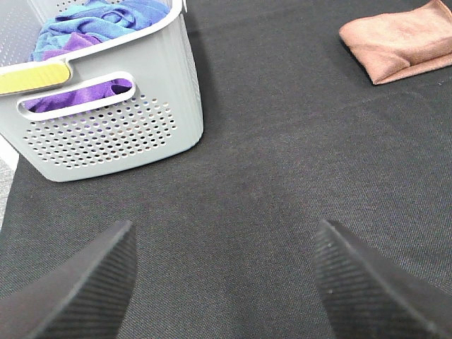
Quick one: is the basket near (137, 127) leftward of the tool tip?
Yep
Moving forward 100 millimetres along where it's aimed, does the hand stay short of the basket near (137, 127)?
Yep
